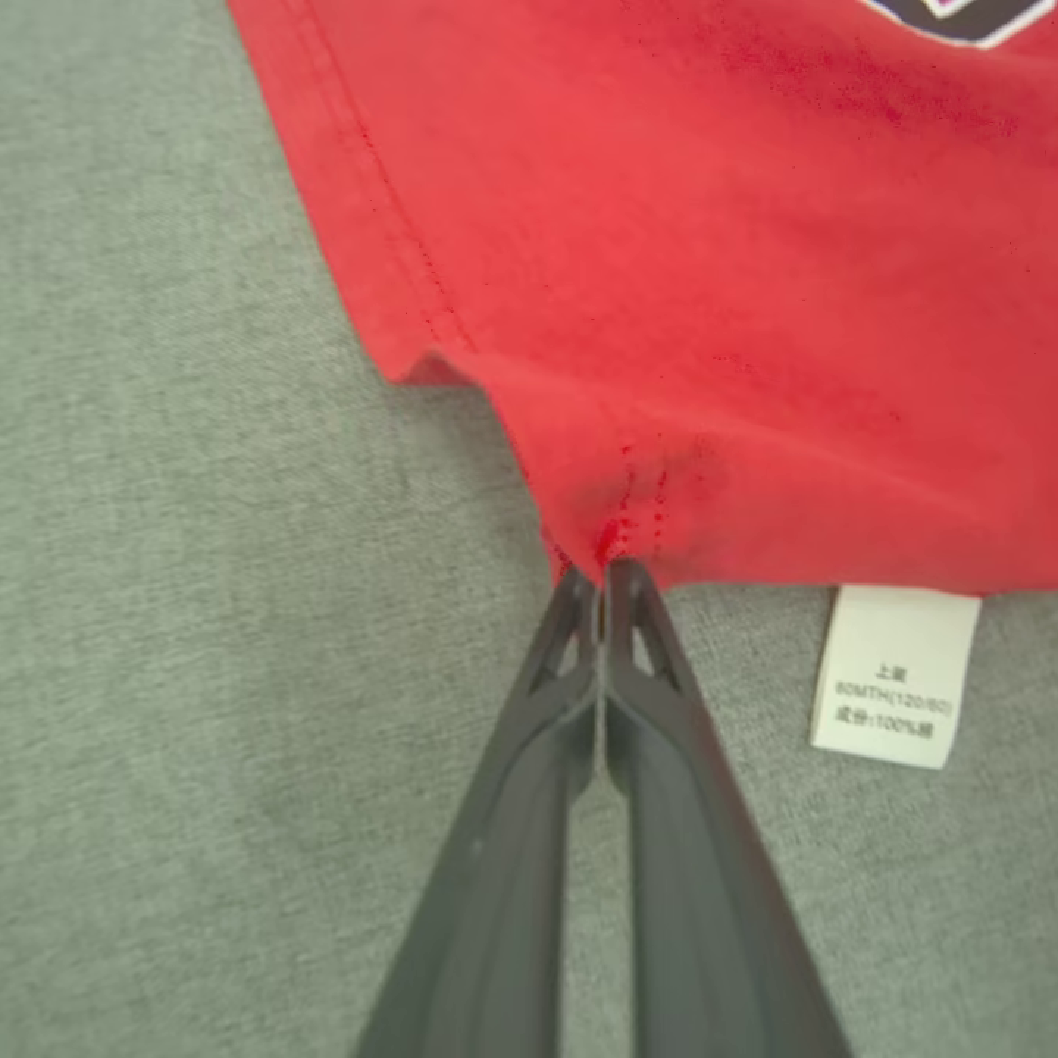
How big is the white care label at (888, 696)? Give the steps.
Actual size ~ 3.0 cm
Endpoints: (876, 759), (909, 588)
Size in pixels = sqrt((909 - 876)**2 + (759 - 588)**2) = 174 px
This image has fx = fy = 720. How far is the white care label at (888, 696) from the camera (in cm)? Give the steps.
Depth = focal length * actual size / size in pixels = 720 * 3.0 / 174 = 12.4 cm
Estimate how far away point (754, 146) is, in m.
0.148
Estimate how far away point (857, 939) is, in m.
0.116
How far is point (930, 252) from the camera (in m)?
0.141
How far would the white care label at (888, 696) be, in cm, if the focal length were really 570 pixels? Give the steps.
Depth = focal length * actual size / size in pixels = 570 * 3.0 / 174 = 9.8 cm
